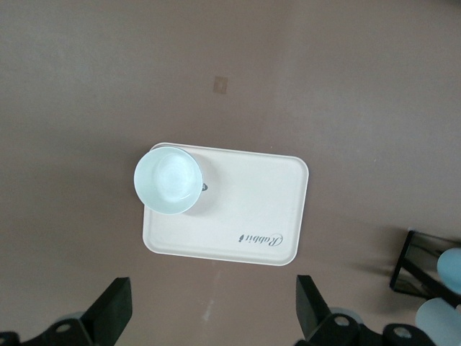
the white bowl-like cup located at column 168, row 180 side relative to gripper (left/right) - left
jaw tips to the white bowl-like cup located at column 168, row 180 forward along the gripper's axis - 36.0 centimeters
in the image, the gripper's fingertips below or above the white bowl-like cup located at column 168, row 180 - below
